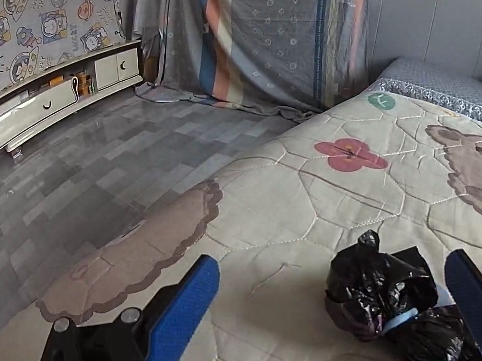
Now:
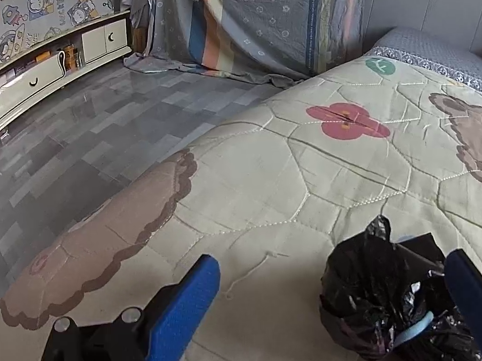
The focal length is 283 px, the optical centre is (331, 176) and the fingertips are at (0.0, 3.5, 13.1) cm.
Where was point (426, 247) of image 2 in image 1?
[410, 256]
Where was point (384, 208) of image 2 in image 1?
[381, 228]
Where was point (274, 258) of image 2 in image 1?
[289, 267]
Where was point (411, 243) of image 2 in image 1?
[399, 254]
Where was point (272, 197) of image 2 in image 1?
[287, 220]
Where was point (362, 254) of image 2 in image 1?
[356, 257]
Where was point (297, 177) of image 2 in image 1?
[307, 204]
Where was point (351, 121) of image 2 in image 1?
[354, 155]
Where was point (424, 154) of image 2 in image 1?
[417, 182]
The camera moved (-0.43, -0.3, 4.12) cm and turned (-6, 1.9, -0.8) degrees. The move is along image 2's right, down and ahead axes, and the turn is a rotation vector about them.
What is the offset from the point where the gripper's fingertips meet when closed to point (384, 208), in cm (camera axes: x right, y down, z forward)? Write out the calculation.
In image 1: (381, 228)
Lens distortion: small
With the camera's turn undone = (381, 228) rotated by (6, -1.9, 0.8) degrees = (370, 198)
Shift in x = 370 - 384 = -14 px
Pixels from centre = 370 - 331 = 39 px
Depth = (focal length * move right - pixels from centre * move ahead) / shift = (283 * (-0.43) - 39 * 4.12) / (-14) = (-121.69 - 160.68) / (-14) = -282.37 / (-14) = 20.2 cm
Right of the camera = (x - centre x) * depth / focal length = (384 - 331) * 20.2 / 283 = 3.8 cm
Down from the camera = (y - centre y) * depth / focal length = (208 - 176) * 20.2 / 283 = 2.3 cm
From the fingertips = (right, down, depth) - fingertips = (3.8, 2.3, 20.2) - (0.0, 3.5, 13.1) = (3.8, -1.2, 7.1) cm
Between the fingers? no
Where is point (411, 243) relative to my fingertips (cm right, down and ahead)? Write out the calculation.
In image 1: (399, 254)
Lens distortion: small
With the camera's turn undone = (399, 254) rotated by (6, -1.9, 0.8) degrees = (387, 223)
Shift in x = 387 - 411 = -24 px
Pixels from centre = 387 - 331 = 56 px
Depth = (focal length * move right - pixels from centre * move ahead) / shift = (283 * (-0.43) - 56 * 4.12) / (-24) = (-121.69 - 230.72) / (-24) = -352.41 / (-24) = 14.7 cm
Right of the camera ≈ 4.4 cm
Down from the camera ≈ 3.6 cm
From the fingertips = (right, down, depth) - fingertips = (4.4, 3.6, 14.7) - (0.0, 3.5, 13.1) = (4.4, 0.1, 1.6) cm
Between the fingers? maybe
